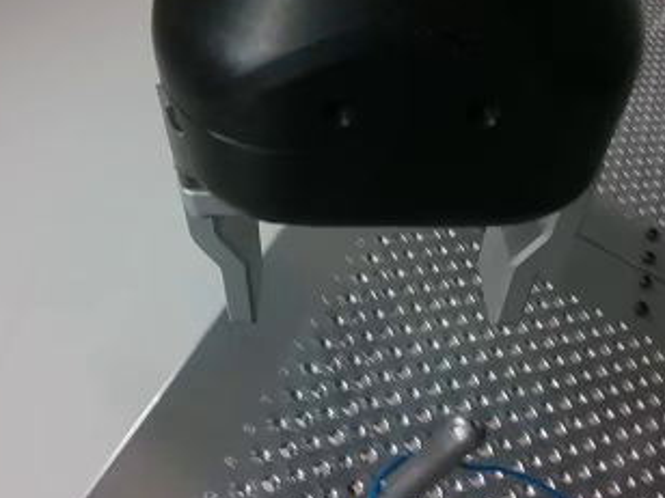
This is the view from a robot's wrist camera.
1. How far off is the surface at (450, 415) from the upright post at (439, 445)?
I get 18.6 centimeters.
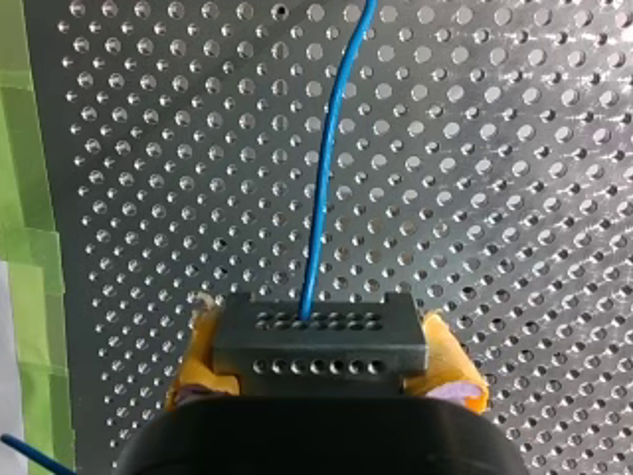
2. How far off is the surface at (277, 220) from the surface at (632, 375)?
I get 24.3 centimeters.
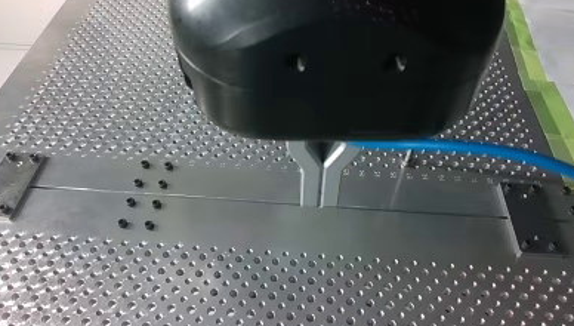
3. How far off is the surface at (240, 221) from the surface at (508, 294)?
I get 29.7 centimeters.
